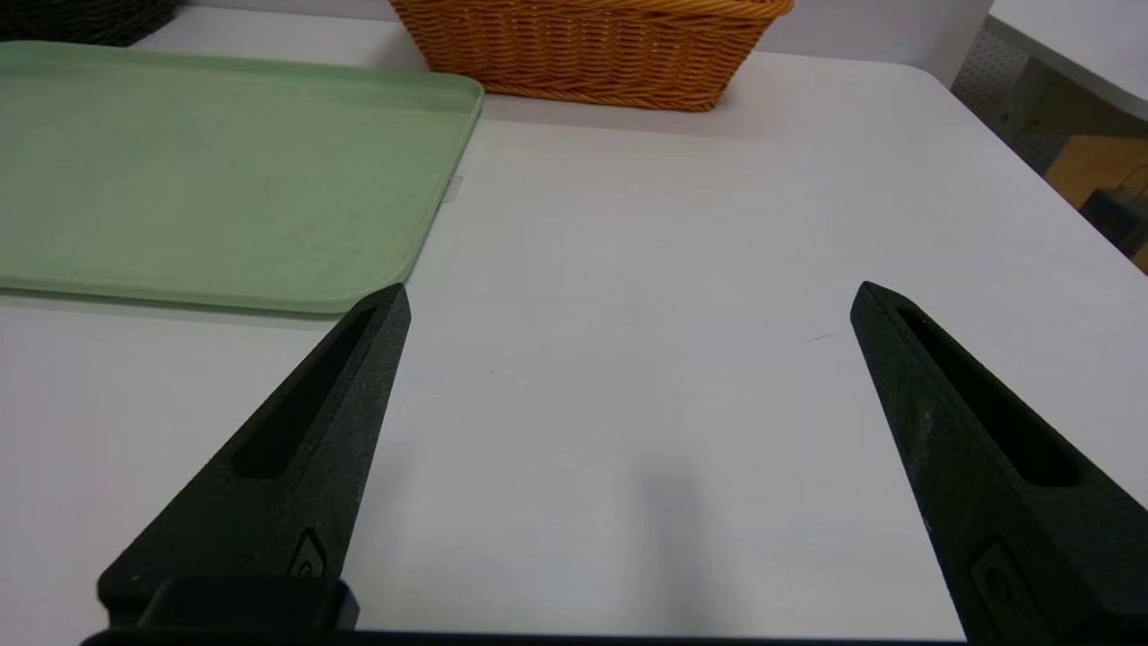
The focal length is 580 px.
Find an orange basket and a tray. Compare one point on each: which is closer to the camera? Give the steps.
Orange basket: at (620, 52), depth ≈ 41.0 cm
Tray: at (229, 182), depth ≈ 33.3 cm
Comparison: 33.3 < 41.0
Answer: tray
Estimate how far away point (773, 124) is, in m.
0.443
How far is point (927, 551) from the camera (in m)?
0.196
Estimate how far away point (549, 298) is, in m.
0.279
